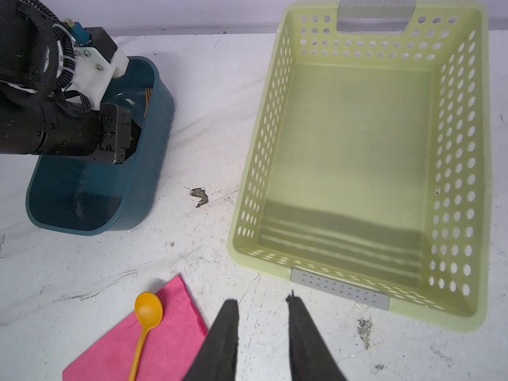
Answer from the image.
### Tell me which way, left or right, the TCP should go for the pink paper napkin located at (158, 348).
left

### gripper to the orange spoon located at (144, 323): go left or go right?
left

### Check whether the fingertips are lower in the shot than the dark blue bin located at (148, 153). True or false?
true

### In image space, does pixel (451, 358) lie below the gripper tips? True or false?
true

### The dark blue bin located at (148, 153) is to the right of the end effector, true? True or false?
false

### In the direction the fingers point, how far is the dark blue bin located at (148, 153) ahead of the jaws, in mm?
230 mm

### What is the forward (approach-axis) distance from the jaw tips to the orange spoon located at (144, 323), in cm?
12.0 cm

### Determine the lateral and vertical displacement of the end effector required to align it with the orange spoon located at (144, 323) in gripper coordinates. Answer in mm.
145 mm to the left, 195 mm down

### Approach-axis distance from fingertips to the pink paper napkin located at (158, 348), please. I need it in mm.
103 mm

